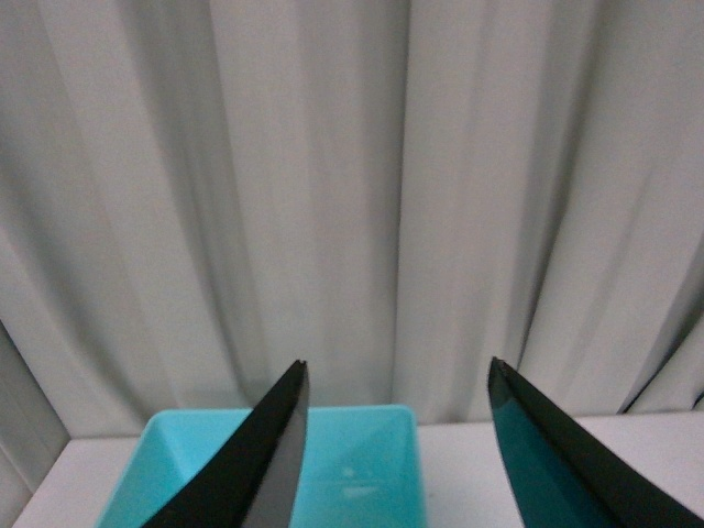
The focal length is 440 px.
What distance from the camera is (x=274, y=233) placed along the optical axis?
1.148ft

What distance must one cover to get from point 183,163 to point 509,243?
10.45 inches

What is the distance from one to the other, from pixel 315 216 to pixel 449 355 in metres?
0.20

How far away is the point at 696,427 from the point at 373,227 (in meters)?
0.45

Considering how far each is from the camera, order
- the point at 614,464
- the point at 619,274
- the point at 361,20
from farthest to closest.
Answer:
1. the point at 619,274
2. the point at 361,20
3. the point at 614,464

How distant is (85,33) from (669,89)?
0.38 meters

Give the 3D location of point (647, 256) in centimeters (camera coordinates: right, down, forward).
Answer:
(24.7, -1.1, 36.4)

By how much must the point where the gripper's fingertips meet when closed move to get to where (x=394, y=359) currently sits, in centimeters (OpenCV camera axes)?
(3.3, 6.7, 33.4)

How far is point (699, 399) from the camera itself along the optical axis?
0.51 metres

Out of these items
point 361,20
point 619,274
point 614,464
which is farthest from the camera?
point 619,274

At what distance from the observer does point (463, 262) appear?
14.48 inches

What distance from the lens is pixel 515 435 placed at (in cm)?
8.5

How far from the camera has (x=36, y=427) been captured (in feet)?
1.52

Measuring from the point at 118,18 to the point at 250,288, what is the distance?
8.55 inches

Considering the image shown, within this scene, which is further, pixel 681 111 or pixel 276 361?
pixel 276 361

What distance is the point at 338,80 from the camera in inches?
11.69

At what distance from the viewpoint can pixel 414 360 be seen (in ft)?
1.42

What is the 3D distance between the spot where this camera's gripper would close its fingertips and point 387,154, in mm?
251

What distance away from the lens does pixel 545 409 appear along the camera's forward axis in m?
0.08

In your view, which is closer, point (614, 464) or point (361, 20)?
point (614, 464)

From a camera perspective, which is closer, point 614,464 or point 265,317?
point 614,464

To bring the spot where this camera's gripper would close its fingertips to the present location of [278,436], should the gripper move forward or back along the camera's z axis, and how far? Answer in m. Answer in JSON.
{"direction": "back", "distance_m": 0.028}

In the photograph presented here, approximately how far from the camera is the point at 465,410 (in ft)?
1.59

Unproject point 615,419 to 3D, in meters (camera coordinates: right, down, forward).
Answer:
(0.302, 0.171, 0.498)

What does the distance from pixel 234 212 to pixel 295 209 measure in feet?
0.17

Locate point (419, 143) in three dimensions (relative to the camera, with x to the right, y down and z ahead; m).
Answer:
(0.048, -0.090, 0.311)

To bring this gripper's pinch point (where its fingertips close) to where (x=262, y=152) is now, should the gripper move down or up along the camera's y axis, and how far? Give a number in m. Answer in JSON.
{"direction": "up", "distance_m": 0.106}
